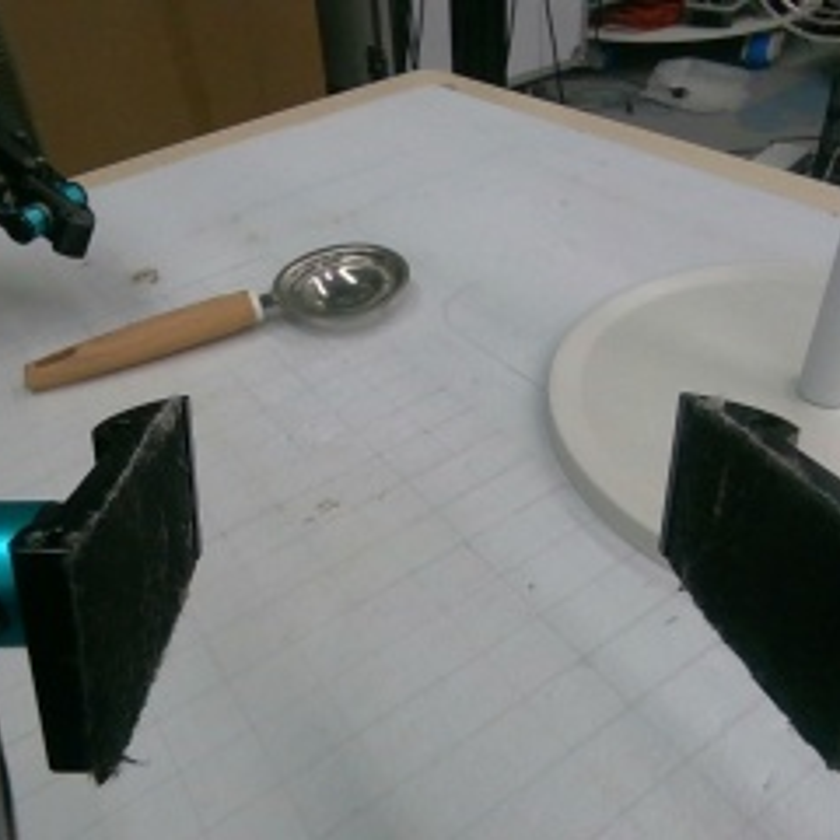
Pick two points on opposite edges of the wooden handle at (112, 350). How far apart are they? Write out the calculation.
Physical size ≈ 12.1 cm
Opposite edges: (24, 378), (258, 305)
Size in the image = √((258 − 24)² + (378 − 305)²) = 245 px
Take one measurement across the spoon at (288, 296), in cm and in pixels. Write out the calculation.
Physical size ≈ 16.9 cm
Opposite edges: (85, 340), (406, 271)
Size in the image = √((406 − 85)² + (340 − 271)²) = 328 px
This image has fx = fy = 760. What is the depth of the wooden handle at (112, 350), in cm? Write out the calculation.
Distance = focal length × physical size ÷ size in the image = 760 × 12.1 ÷ 245 = 37.5 cm
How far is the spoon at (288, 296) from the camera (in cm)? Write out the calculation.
Distance = focal length × physical size ÷ size in the image = 760 × 16.9 ÷ 328 = 39.2 cm
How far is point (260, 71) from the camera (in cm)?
191.6
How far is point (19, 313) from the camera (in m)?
0.45
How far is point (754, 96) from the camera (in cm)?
233.3
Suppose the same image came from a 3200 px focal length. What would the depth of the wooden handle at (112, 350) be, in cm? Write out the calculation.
Distance = focal length × physical size ÷ size in the image = 3200 × 12.1 ÷ 245 = 158.0 cm
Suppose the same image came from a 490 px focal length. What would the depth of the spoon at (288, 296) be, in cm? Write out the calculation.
Distance = focal length × physical size ÷ size in the image = 490 × 16.9 ÷ 328 = 25.2 cm
